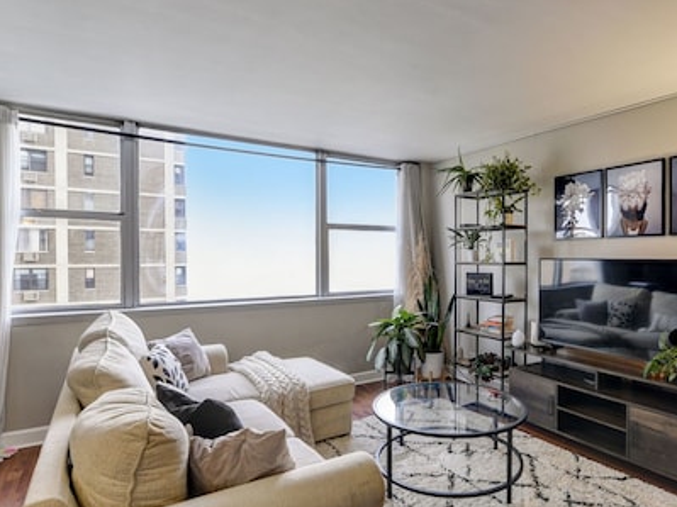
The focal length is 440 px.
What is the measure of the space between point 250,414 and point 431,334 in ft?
7.67

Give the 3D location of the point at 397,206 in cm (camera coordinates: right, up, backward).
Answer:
(69, 52, -485)

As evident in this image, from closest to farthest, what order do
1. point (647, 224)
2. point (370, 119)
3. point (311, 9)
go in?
point (311, 9) < point (647, 224) < point (370, 119)

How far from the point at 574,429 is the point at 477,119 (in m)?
2.39

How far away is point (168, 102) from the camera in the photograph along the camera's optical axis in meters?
3.31

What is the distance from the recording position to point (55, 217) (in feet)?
11.9

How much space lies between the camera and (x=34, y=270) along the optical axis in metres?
3.60

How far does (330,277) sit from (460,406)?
2.18 metres

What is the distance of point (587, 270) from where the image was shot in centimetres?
292

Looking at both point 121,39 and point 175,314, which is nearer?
point 121,39

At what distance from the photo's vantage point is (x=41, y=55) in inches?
103

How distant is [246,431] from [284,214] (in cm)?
315

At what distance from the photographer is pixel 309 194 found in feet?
14.9

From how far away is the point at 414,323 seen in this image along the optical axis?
4.21 metres

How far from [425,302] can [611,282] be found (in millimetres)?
2109

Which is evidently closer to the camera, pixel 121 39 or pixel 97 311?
pixel 121 39

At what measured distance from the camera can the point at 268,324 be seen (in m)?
4.20

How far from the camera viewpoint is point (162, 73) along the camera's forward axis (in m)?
2.78

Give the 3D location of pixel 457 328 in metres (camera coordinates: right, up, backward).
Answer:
(1.21, -0.75, -4.26)

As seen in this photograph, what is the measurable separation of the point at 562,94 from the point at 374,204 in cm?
243

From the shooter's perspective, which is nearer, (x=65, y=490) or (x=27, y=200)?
(x=65, y=490)

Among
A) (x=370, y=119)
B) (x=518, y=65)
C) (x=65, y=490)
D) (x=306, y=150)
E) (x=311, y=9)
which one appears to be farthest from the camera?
(x=306, y=150)

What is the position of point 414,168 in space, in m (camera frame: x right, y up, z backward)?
(0.88, 0.93, -4.82)
